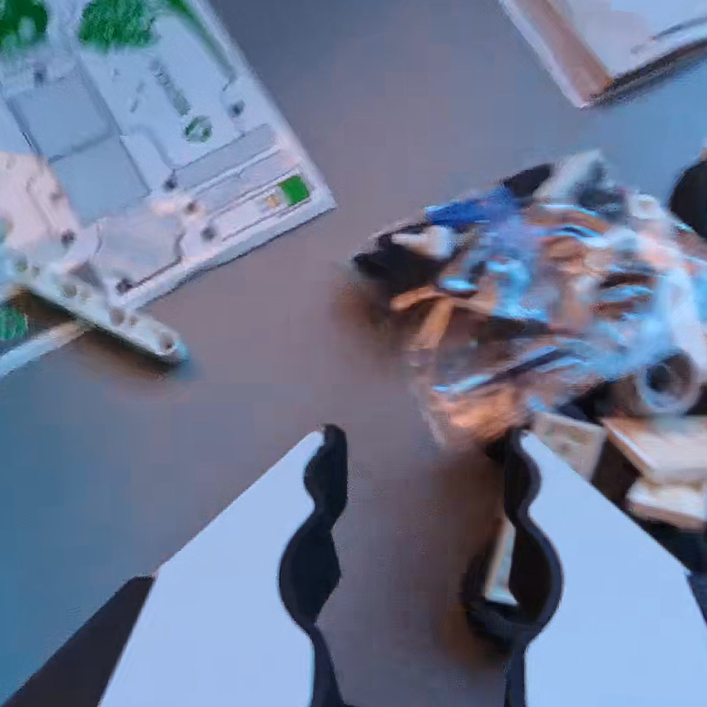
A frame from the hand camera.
Of the point at (143, 110) and the point at (406, 550), which one is farther from the camera?
(1) the point at (143, 110)
(2) the point at (406, 550)

1

Range to the point at (123, 196)?
(1) 15.0 cm
(2) 22.8 cm

2

Report the depth value at the point at (112, 555).
(1) 26.2 cm
(2) 38.1 cm
(3) 18.0 cm

3

Could you tell me how far apart the point at (123, 196) and the point at (112, 555) really are?
(1) 11.1 cm
(2) 16.3 cm

1

